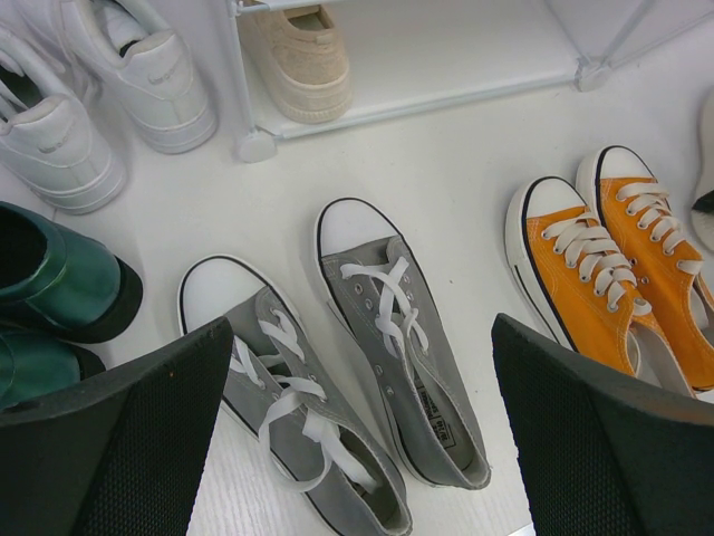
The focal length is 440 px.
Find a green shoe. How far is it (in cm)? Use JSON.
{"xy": [65, 287], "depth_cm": 29.1}
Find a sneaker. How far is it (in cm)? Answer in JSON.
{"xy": [573, 274], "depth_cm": 37.7}
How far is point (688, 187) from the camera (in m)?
0.484
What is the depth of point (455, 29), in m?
0.513
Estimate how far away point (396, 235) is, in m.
0.381
